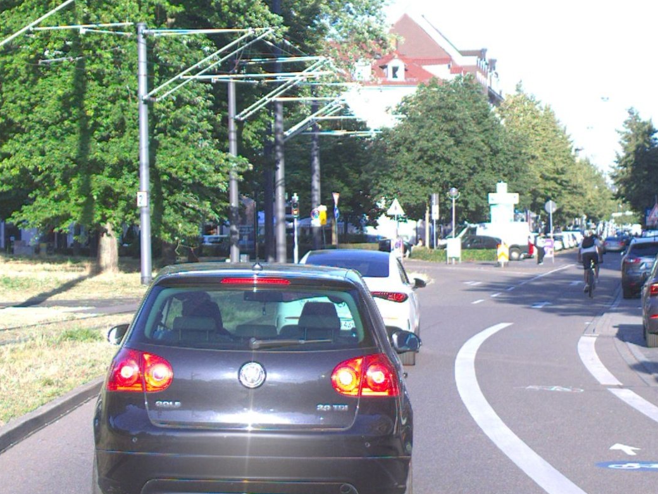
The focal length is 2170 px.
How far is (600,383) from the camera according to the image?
85.0 ft

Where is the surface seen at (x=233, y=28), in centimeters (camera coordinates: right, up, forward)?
(-287, 654, 6559)

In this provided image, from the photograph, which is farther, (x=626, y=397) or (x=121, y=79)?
(x=121, y=79)

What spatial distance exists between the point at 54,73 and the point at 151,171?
158 inches

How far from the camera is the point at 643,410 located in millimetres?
21743

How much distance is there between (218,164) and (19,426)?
143ft

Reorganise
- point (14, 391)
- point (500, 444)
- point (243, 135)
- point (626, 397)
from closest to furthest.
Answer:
point (500, 444)
point (14, 391)
point (626, 397)
point (243, 135)

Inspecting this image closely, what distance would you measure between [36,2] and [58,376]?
39531mm

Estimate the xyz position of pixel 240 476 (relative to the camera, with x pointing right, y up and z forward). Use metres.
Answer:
(-0.45, -1.15, 10.92)

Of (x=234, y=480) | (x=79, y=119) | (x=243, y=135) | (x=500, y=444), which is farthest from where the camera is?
(x=243, y=135)

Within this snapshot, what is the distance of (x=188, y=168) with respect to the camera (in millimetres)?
61473

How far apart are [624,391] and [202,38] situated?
38457 millimetres

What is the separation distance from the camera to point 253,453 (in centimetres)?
1051

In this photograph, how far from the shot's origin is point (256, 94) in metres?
72.4

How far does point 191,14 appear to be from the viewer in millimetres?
64114

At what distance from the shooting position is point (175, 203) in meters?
62.9

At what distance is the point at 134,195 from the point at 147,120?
103 inches

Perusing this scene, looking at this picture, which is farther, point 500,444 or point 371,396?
point 500,444

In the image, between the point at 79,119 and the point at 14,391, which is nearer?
the point at 14,391

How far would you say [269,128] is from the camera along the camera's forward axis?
72933 millimetres

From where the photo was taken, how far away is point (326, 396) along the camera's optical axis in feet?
35.3

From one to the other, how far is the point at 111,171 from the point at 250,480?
55958 mm

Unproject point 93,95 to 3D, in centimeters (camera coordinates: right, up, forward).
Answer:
(-660, 423, 6077)
